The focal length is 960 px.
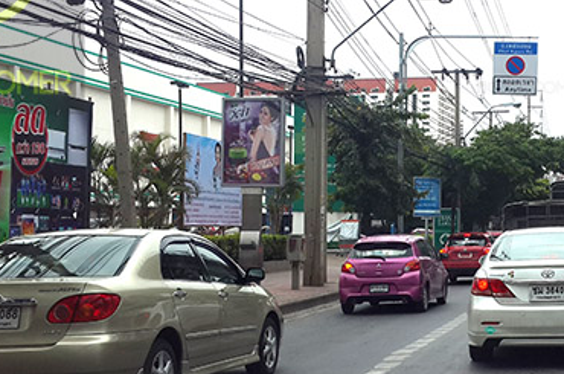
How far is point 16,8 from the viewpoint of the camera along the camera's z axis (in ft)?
51.0

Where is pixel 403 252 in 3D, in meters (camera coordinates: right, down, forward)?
(2.35, 1.27, 18.51)

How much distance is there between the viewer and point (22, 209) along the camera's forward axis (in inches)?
750

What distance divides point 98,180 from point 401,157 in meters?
11.3

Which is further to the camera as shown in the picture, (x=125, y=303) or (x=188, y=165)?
(x=188, y=165)

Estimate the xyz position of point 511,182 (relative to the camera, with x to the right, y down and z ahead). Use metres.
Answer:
(11.37, -0.23, 46.97)

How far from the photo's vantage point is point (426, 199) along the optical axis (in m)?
38.3

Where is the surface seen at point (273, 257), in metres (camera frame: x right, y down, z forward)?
(-0.29, 2.49, 34.16)

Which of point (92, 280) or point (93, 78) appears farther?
point (93, 78)

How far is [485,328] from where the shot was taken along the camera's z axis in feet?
32.7

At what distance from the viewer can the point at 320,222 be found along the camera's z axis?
24.1 m

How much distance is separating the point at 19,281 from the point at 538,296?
5.29m

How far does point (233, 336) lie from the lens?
8.94 metres

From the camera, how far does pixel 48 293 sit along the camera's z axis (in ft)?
22.7

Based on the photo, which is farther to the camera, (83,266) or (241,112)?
(241,112)

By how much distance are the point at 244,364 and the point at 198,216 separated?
34.7 meters

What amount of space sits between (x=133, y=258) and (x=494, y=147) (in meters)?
40.1

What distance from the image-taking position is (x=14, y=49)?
38445 mm

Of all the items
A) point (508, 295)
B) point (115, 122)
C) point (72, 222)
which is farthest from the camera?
point (72, 222)

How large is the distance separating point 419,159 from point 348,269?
906 inches

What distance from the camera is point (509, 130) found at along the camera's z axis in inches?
1980

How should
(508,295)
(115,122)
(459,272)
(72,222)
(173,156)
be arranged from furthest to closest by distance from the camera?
(173,156)
(459,272)
(72,222)
(115,122)
(508,295)

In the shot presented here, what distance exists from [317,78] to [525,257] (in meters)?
13.0
